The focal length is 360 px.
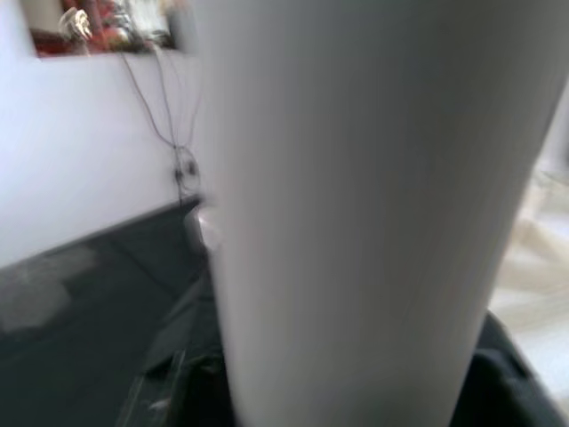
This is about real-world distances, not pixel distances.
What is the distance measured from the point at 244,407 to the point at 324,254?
1.31 inches

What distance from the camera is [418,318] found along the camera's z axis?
2.10 inches

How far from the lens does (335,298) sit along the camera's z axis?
52 mm

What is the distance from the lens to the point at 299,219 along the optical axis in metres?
0.05

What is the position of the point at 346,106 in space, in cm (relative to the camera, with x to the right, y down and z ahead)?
(0.7, -1.2, 4.1)

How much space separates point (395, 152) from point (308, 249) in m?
0.02

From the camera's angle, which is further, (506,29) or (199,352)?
(199,352)

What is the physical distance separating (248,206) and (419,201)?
23 millimetres

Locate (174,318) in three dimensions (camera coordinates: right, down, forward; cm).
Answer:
(-2.1, 2.1, 6.7)

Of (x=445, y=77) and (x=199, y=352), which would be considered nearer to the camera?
(x=445, y=77)

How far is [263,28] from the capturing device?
0.04 metres

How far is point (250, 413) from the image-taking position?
0.203ft

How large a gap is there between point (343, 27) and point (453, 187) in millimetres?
23

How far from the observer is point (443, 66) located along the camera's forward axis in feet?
0.13

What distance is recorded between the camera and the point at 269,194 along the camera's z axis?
0.05 m

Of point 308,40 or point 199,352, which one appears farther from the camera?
point 199,352

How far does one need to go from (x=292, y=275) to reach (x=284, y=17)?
0.03 metres

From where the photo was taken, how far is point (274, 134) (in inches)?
1.75

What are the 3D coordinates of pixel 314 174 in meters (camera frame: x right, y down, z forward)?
(0.003, -0.004, 0.045)

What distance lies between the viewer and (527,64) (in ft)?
0.13
